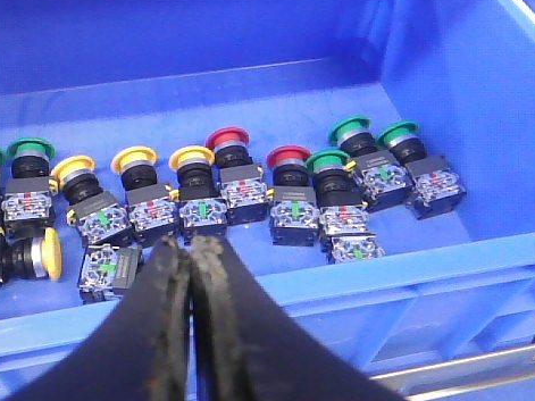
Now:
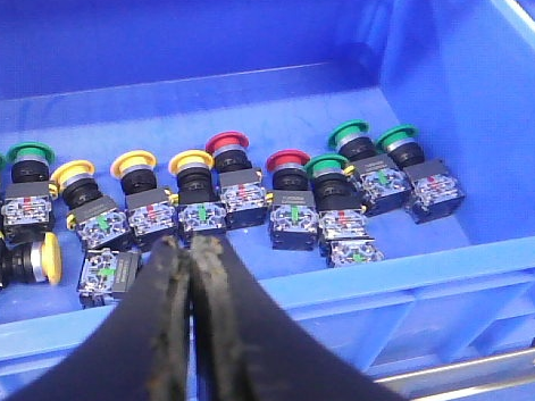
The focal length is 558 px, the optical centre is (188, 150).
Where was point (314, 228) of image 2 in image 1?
[315, 224]
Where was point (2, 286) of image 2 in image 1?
[3, 282]
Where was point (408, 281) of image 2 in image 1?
[408, 277]
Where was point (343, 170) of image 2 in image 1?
[344, 166]
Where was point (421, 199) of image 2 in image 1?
[423, 195]
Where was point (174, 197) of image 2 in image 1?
[174, 192]
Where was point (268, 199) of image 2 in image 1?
[269, 195]
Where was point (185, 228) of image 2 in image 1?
[186, 224]
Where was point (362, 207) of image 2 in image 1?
[364, 203]
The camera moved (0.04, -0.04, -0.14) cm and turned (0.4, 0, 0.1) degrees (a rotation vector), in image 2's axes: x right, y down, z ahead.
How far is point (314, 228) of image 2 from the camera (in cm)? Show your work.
In image 1: (315, 224)
Lens distortion: small
With the camera's turn undone = (315, 224) rotated by (-0.4, 0, -0.1) degrees = (315, 228)
Disparity in x = 315 - 314 = 1 px, too small to triangulate
Depth ≈ 42.0 cm
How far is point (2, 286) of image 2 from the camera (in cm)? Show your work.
In image 1: (3, 282)
Lens distortion: small
With the camera's turn undone = (3, 282) rotated by (-0.4, 0, -0.1) degrees = (3, 286)
Disparity in x = 3 - 2 = 1 px, too small to triangulate
Depth ≈ 39.4 cm
